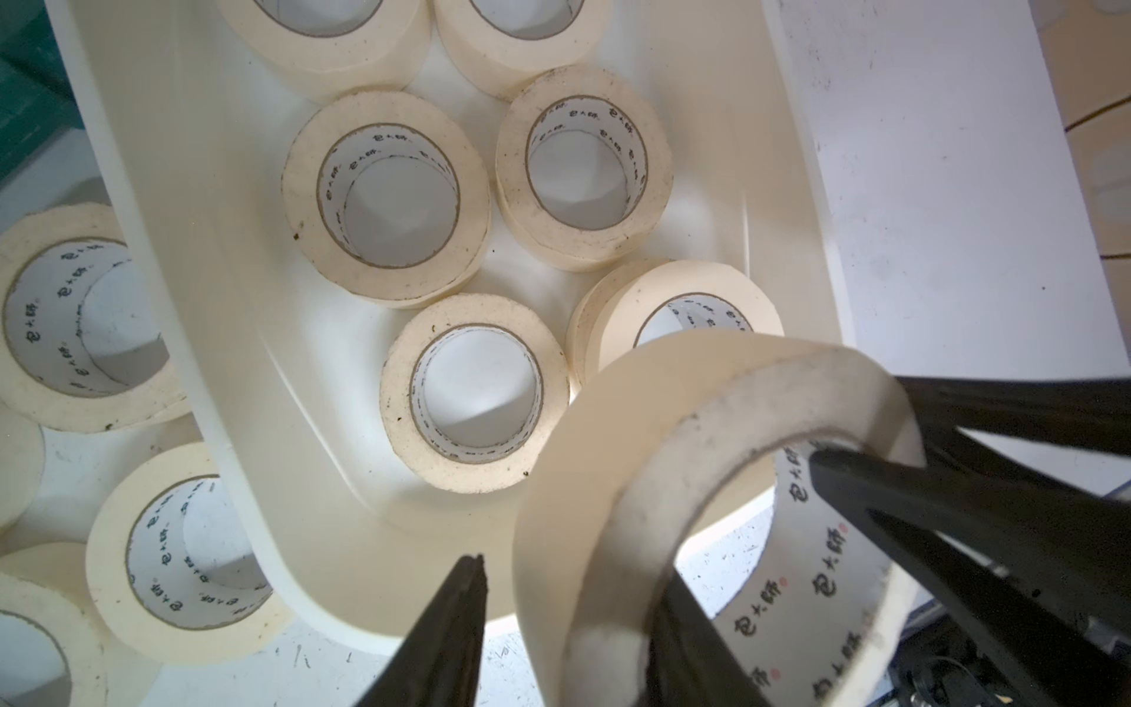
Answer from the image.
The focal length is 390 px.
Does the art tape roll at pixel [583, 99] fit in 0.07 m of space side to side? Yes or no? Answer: No
